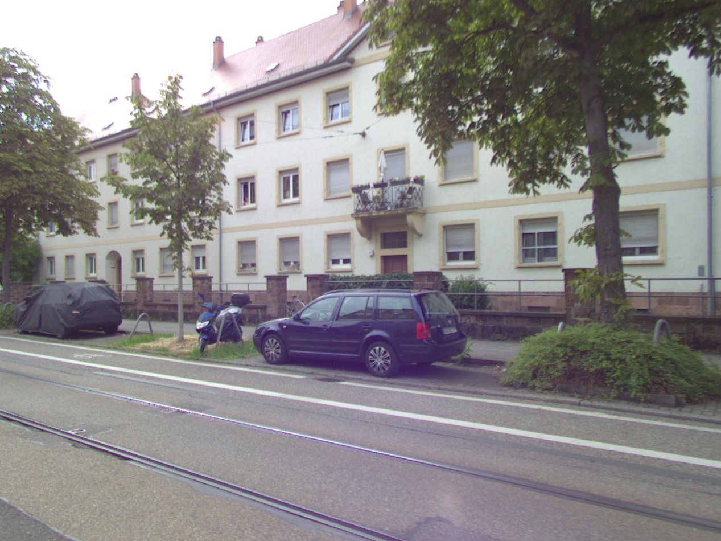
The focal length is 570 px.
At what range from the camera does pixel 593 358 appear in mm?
8441

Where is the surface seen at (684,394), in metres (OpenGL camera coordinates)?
(4.07, -1.52, -7.77)

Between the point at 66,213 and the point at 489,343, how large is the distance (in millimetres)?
16690

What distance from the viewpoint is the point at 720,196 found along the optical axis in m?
16.7

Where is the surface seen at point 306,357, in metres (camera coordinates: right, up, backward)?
(-1.03, -1.60, -10.73)

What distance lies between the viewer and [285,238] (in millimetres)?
25405

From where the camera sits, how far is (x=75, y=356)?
12.6 metres

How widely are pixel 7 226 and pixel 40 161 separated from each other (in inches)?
130

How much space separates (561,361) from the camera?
8545 millimetres

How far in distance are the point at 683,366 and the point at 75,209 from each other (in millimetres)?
19686

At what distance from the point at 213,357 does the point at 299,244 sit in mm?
12993

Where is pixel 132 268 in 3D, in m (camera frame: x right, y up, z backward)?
(-13.46, 0.14, -32.24)

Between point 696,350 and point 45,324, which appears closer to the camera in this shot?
point 696,350

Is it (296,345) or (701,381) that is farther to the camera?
(296,345)

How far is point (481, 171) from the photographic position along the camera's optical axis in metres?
20.4

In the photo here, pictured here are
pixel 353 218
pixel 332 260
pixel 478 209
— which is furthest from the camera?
pixel 332 260

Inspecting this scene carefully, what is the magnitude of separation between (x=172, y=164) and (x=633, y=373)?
36.4 feet

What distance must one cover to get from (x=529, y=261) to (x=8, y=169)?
1834 centimetres

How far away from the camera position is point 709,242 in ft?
55.3

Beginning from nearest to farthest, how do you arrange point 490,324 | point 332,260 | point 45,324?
point 490,324 → point 45,324 → point 332,260

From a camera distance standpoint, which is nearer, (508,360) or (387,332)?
(387,332)

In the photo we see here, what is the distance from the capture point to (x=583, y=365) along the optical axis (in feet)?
27.6

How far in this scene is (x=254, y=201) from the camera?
27.1 m
